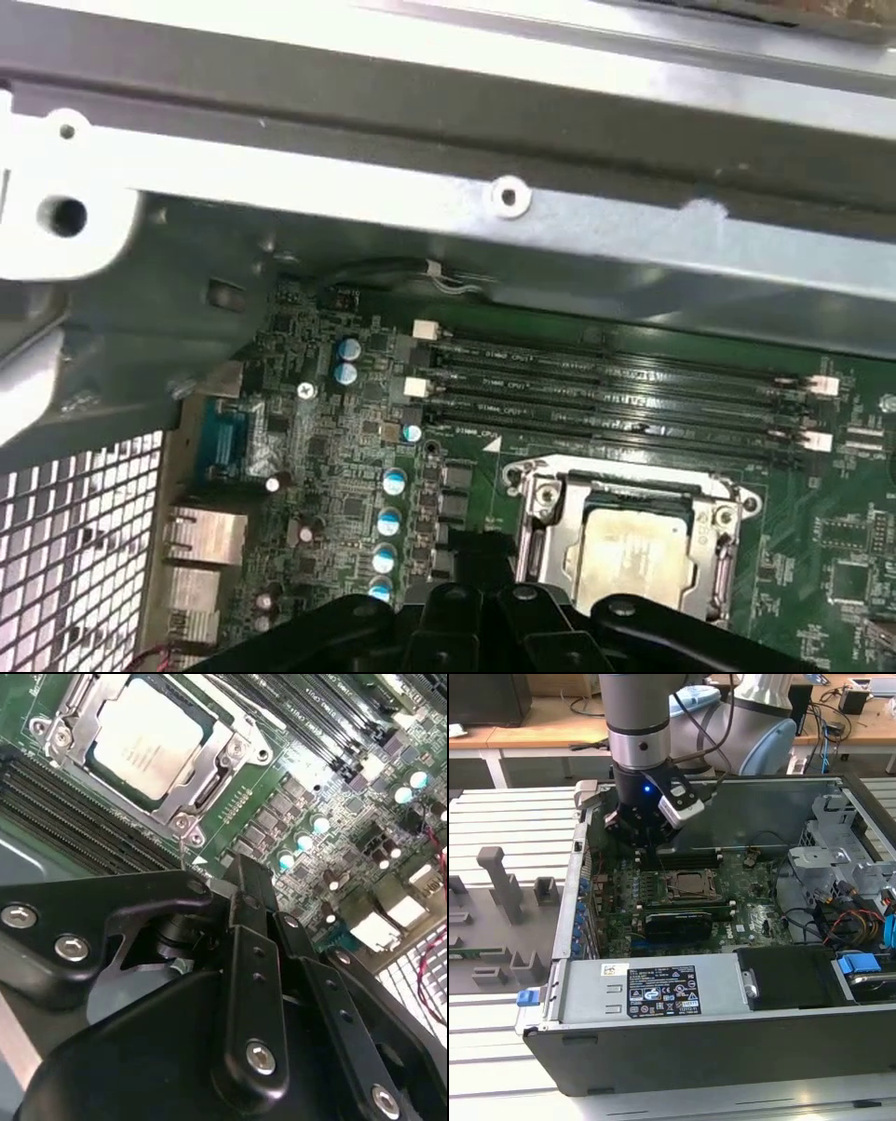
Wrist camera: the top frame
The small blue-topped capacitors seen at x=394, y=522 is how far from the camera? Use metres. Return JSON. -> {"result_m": 0.204}
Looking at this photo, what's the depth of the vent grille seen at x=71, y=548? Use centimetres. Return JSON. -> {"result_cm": 13.1}
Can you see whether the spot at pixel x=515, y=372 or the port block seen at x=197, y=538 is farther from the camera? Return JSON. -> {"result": "spot at pixel x=515, y=372"}
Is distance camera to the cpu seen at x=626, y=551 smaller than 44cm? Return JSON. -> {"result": true}
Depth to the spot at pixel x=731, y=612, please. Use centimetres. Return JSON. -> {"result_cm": 21.8}
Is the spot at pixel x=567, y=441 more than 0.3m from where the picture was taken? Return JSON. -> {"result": false}
